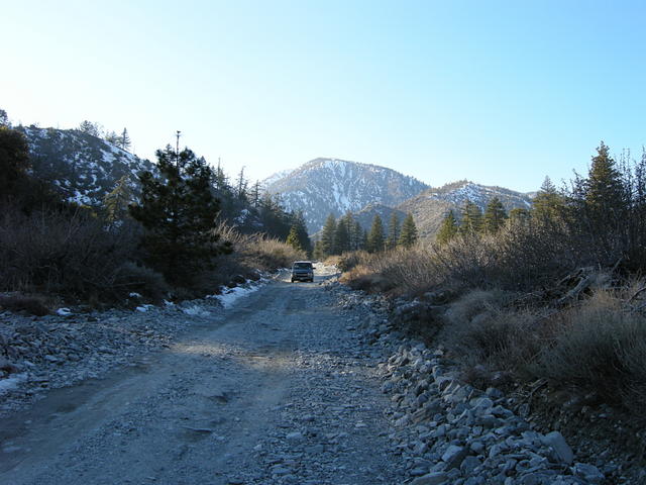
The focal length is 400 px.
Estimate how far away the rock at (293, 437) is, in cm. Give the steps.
Edges: (285, 437), (304, 435)
Real size ≈ 21.3 cm
Size in pixels = √((304 − 285)² + (437 − 435)²) = 19 px
Distance = focal length × real size ÷ size in pixels = 400 × 21.3 ÷ 19 = 448.4 cm
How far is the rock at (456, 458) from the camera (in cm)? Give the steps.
Edges: (442, 456), (466, 456)
Real size ≈ 21.5 cm
Size in pixels = 466 − 442 = 24 px
Distance = focal length × real size ÷ size in pixels = 400 × 21.5 ÷ 24 = 358.3 cm
